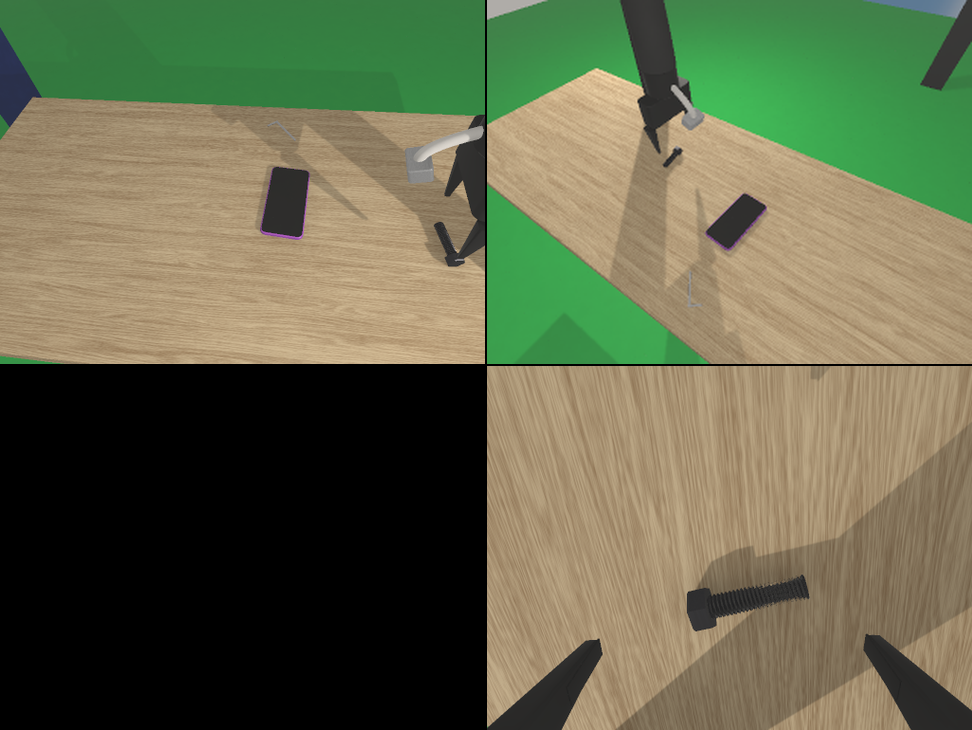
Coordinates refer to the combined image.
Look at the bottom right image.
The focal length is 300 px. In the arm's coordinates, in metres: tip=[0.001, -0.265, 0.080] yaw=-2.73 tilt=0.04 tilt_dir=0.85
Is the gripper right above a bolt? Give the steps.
Bolt: pixel (740, 600)
Where the gripper would land: (736, 565)
Error right in the image ≈ 0.003 m
Error up in the image ≈ -0.016 m
Image right, in the arm's axes = (cos(yaw), sin(yaw)) = (cos(-2.73), sin(-2.73)) = (-0.916, -0.400)
Image up, in the arm's axes = (-sin(yaw), cos(yaw)) = (0.400, -0.916)
Move = error right × image right + error up × image up = 0.003 × (-0.916, -0.400) + (-0.016) × (0.400, -0.916) = (-0.009, 0.013) m
Goal = tip + move = (0.001, -0.265) + (-0.009, 0.013) = (-0.008, -0.252) m
Length of the move = √((-0.009)² + 0.013²) = 0.016 m
Lined up (within 0.02 m)? 0.016 < 0.02, so yes
